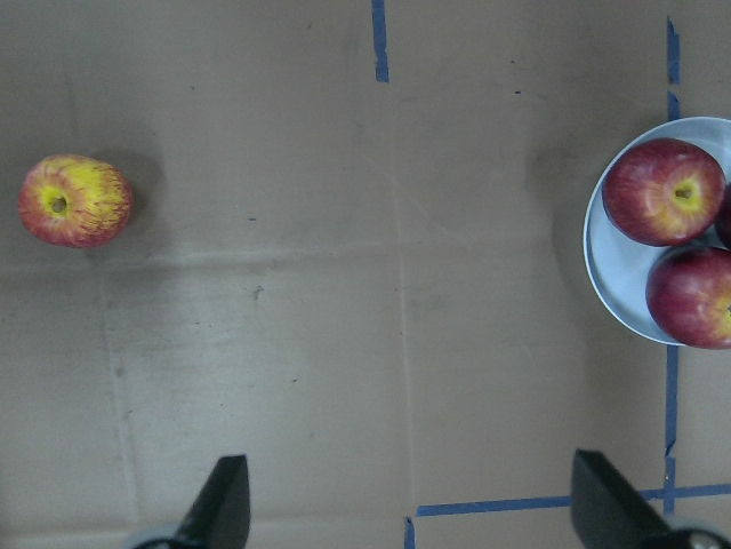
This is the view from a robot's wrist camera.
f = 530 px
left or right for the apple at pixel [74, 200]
Left.

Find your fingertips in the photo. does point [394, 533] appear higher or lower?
Lower.

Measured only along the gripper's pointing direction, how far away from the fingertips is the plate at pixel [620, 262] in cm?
28.6 centimeters.

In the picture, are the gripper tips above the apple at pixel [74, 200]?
No.

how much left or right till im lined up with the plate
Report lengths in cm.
Right: 19.9 centimeters.

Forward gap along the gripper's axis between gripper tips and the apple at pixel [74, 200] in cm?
22.2 centimeters.

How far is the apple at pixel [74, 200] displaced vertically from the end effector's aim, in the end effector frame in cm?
Up: 9.0 centimeters.

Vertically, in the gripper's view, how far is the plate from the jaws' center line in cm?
Up: 4.2 centimeters.

